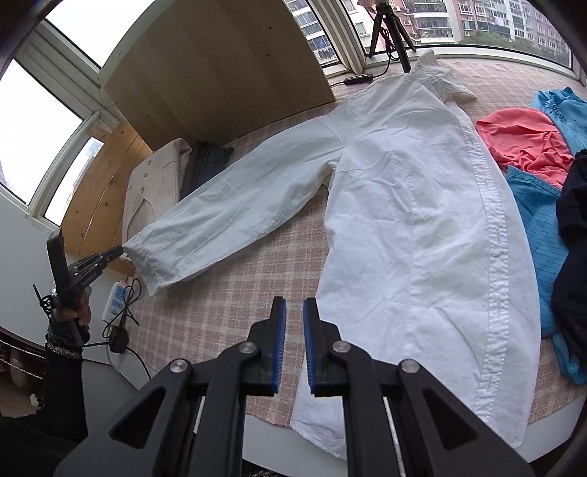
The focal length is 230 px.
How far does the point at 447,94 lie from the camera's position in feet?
0.835

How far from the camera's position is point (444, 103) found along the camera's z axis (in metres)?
0.262

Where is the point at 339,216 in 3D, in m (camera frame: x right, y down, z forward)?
(0.050, -0.033, 0.250)

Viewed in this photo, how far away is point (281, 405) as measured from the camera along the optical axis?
0.212 metres

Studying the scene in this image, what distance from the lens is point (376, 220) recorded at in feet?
0.755

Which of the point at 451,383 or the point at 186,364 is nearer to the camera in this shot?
the point at 186,364

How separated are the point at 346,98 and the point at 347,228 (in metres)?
0.325

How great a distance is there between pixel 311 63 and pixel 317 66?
13 millimetres

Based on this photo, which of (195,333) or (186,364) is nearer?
(186,364)

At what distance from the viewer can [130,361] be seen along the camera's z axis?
1.276ft

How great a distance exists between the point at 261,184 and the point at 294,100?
0.752 feet

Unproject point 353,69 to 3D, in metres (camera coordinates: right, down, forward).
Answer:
(0.143, -0.424, 0.408)

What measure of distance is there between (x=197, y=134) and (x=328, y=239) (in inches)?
19.06

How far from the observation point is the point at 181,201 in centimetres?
36.3

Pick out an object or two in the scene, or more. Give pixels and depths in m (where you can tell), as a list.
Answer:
- white power strip (117, 299): 0.451 m
- coral garment (524, 143)
- dark folded garment (207, 161): 0.448 m
- desk (228, 304): 0.309 m

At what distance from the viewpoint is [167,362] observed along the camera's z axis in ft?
1.071

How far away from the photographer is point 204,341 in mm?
303

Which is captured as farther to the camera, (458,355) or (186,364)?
(458,355)
